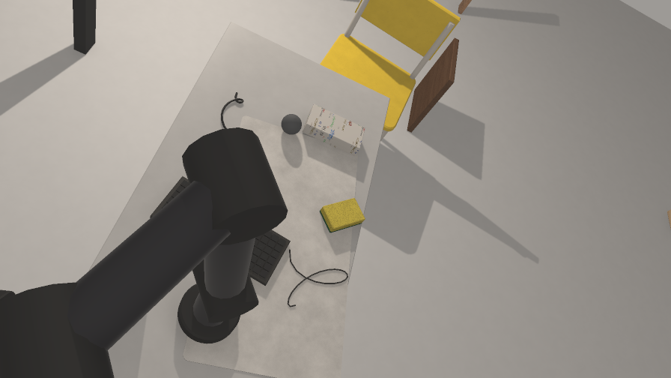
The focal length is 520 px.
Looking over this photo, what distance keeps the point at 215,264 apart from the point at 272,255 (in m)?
0.45

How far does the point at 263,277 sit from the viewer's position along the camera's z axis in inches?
46.33

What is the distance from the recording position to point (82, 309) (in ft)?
1.65

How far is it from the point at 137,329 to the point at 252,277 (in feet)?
0.87

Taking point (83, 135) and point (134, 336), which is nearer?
point (134, 336)

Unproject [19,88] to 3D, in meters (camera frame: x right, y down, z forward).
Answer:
(-1.361, -0.434, 2.227)

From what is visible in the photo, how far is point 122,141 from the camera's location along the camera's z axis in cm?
228.7

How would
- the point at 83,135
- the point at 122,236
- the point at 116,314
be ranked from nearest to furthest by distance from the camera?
the point at 116,314 → the point at 122,236 → the point at 83,135

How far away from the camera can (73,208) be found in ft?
6.75

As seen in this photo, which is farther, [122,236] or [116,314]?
[122,236]

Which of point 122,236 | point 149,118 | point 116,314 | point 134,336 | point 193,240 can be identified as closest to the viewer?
point 116,314

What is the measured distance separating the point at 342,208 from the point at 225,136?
30.49 inches

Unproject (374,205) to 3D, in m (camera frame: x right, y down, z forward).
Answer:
(0.198, 0.086, 2.650)

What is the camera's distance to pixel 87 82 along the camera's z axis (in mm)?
2370

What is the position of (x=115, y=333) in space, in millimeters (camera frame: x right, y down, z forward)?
(-221, 145, 520)

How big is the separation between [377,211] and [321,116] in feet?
4.11

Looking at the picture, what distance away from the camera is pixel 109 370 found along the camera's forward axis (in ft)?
1.68

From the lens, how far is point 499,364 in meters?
2.46

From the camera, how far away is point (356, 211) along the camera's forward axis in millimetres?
1356

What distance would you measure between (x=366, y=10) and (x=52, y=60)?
145.5 cm

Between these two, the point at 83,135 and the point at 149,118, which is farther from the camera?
the point at 149,118

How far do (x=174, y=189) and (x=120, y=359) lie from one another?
1.278ft

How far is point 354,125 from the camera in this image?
4.892 ft
